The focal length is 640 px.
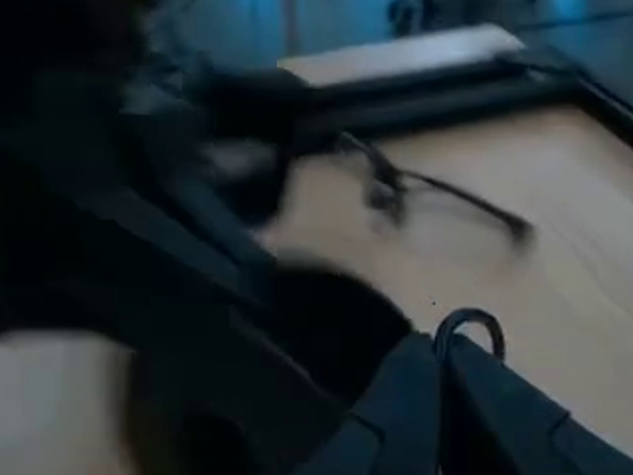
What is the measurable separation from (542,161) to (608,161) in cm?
4.5

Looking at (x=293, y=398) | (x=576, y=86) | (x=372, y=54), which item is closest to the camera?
(x=293, y=398)

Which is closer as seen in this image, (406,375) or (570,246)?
(406,375)

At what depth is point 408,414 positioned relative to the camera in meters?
0.074

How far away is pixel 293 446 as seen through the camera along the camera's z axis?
15.1 centimetres

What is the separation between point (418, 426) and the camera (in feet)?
0.232

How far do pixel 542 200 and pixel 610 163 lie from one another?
71 millimetres

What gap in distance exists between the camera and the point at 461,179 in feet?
1.412

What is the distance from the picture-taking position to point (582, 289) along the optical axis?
1.101 feet

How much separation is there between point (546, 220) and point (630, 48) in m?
2.515

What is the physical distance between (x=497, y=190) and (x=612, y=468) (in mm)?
372

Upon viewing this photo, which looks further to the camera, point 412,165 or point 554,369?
point 412,165

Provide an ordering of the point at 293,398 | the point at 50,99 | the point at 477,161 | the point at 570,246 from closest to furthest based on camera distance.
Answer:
the point at 293,398 < the point at 50,99 < the point at 570,246 < the point at 477,161

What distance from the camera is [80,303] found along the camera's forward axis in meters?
0.169

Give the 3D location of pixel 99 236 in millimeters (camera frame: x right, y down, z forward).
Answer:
(-51, 0, 158)

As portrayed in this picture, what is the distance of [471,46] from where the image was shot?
60.3 centimetres

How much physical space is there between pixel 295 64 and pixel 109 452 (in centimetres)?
40.0

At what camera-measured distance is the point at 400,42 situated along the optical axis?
2.033 feet

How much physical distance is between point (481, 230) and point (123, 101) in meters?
0.255

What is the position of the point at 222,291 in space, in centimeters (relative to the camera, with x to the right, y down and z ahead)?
(-2.1, 1.2, 15.0)

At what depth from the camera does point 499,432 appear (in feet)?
0.224

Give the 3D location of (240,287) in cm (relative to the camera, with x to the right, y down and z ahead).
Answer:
(-1.7, 1.2, 15.0)

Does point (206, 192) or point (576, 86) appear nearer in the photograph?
point (206, 192)
